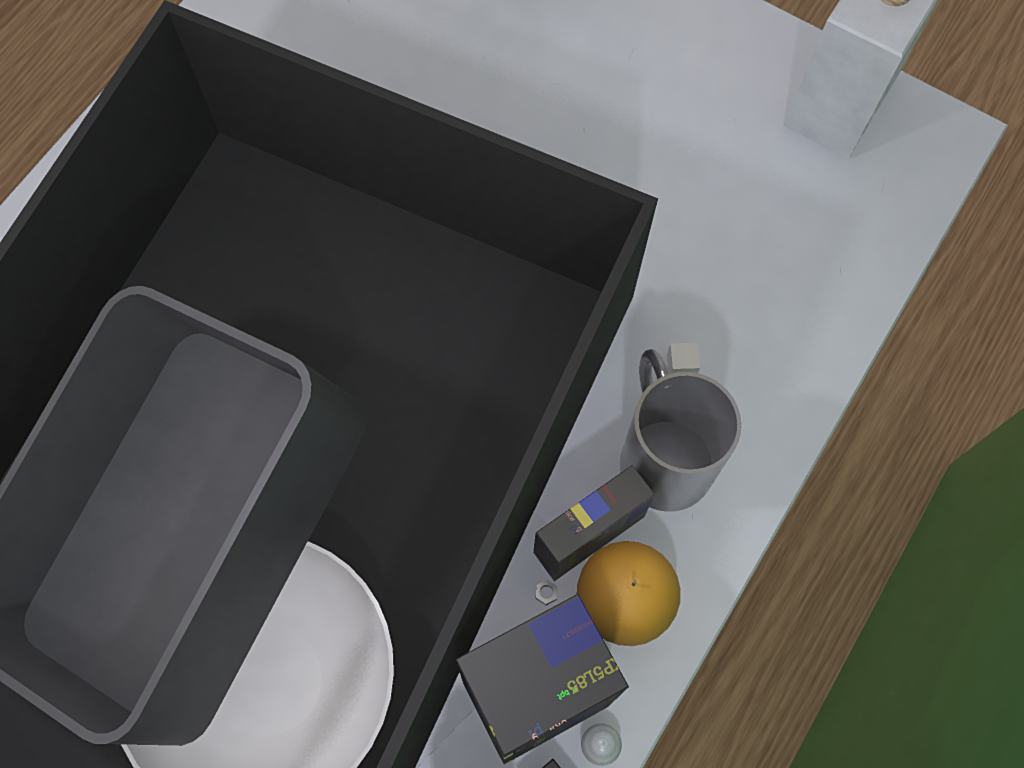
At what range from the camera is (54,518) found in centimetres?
83.4

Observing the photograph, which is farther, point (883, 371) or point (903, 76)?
point (883, 371)

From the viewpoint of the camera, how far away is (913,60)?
191.8 cm

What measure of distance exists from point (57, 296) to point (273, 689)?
339mm

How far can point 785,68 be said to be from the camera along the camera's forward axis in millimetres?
1062

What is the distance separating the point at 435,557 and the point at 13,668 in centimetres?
30.6

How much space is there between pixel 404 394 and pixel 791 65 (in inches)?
18.38

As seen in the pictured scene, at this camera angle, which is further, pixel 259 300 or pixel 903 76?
pixel 903 76

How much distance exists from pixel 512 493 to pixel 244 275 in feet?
1.191

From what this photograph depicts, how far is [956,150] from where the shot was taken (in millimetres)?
1034

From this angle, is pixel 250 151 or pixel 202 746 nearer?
pixel 202 746

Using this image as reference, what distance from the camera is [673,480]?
83.7cm

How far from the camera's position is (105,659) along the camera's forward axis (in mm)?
815

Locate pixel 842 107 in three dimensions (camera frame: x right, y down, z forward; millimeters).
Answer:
(275, -230, 975)

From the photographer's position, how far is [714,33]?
3.524ft

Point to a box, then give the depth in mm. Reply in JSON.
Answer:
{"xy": [592, 522], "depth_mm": 842}

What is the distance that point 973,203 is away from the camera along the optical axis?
1.829m

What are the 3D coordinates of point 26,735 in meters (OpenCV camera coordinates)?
(-0.356, 0.257, 0.857)

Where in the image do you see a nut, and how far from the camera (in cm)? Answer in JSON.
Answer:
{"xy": [549, 585], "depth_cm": 89.0}
